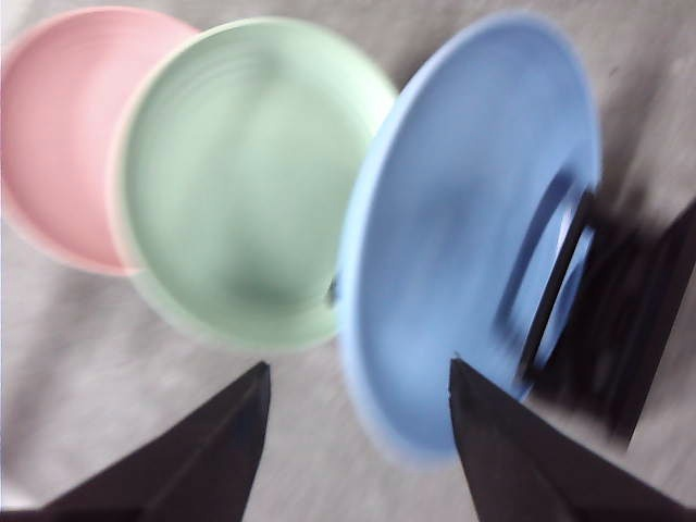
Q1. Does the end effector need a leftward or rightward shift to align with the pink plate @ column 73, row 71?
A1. Left.

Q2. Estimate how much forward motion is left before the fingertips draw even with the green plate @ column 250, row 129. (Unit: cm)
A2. 21.9cm.

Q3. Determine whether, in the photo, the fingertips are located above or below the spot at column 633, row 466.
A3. Above.

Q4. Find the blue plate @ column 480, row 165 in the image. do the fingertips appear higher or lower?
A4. Lower.

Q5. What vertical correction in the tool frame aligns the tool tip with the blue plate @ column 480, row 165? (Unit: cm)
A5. Up: 3.2cm.

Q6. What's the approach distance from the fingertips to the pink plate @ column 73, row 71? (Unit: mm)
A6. 307mm.

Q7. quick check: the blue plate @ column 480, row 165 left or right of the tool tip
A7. Right.

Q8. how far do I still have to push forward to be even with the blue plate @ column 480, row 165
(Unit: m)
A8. 0.117m.

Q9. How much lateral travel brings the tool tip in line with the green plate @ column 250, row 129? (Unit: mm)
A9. Left: 68mm.

